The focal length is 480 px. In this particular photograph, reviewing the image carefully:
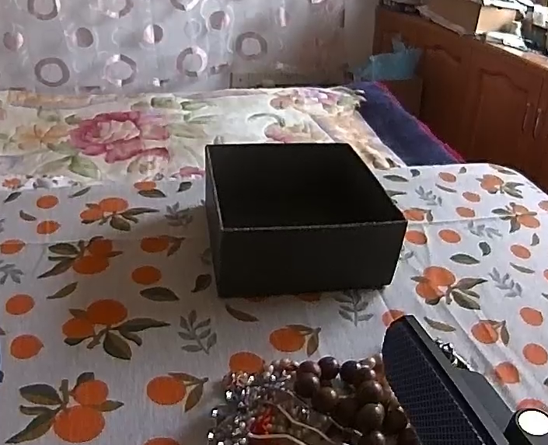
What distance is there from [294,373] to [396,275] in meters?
0.14

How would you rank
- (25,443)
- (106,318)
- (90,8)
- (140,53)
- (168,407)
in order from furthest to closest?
(140,53) → (90,8) → (106,318) → (168,407) → (25,443)

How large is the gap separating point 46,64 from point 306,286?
202.8 cm

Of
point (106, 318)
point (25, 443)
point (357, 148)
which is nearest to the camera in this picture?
point (25, 443)

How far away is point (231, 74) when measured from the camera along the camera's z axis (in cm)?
220.8

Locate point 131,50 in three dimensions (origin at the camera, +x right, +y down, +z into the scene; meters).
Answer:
(-0.630, -0.783, 1.998)

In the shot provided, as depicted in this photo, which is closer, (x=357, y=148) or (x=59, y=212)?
(x=59, y=212)

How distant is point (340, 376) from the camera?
26.0 cm

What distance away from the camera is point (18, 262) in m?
0.33

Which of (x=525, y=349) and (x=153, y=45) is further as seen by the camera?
(x=153, y=45)

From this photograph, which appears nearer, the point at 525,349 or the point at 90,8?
the point at 525,349

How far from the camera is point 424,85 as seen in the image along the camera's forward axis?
199.8 centimetres

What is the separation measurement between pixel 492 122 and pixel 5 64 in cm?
207.3

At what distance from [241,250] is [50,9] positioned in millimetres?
1984

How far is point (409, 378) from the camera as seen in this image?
0.10 metres

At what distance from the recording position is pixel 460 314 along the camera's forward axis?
32.5 centimetres

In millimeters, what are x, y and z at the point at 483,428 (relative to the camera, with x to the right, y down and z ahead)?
(38, 36, 73)

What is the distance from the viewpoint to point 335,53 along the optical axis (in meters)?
2.27

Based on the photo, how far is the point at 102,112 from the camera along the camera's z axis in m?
1.28

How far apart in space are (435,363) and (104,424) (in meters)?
0.19

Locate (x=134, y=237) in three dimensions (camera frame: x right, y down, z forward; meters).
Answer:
(-0.110, 0.012, 0.369)

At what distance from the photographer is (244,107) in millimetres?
1385

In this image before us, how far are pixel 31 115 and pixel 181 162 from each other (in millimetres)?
525
